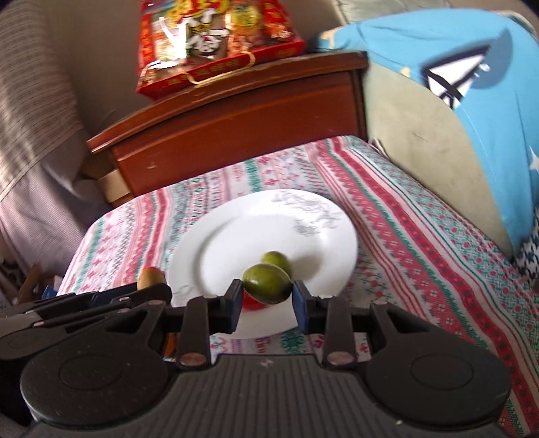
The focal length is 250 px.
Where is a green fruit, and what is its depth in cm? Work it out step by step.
Location: (266, 283)
Edge pixels: (267, 264), (267, 304)
Apparent size = 304 - 264 = 40 px
True size: about 2.3 cm
Distance = focal length * true size / apparent size = 250 * 2.3 / 40 = 14.4 cm
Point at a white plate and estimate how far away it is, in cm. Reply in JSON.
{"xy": [300, 224], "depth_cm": 28.5}
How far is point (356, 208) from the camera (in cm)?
28.4
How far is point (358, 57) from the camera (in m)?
0.31
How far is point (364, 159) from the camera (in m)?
0.35
